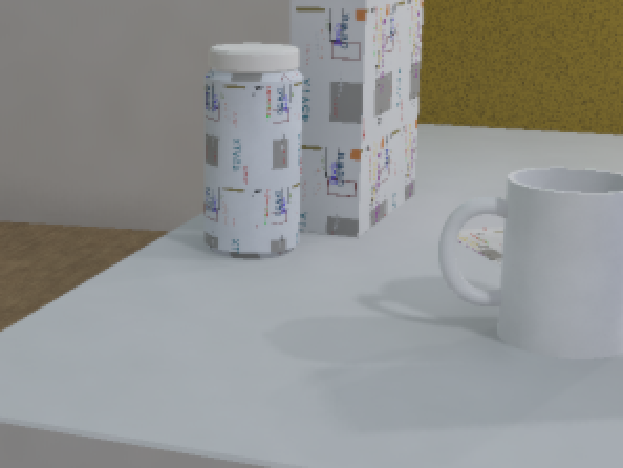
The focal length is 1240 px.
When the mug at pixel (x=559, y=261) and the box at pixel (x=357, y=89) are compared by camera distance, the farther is the box.
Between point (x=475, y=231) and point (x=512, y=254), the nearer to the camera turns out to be point (x=512, y=254).
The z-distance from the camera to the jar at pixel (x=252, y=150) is 854 millimeters.
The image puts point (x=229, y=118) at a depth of 852 millimeters.
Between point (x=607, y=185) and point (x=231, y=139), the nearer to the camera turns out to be point (x=607, y=185).
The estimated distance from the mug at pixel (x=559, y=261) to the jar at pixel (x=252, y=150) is 253 millimeters.
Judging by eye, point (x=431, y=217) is 1018 millimeters from the camera.
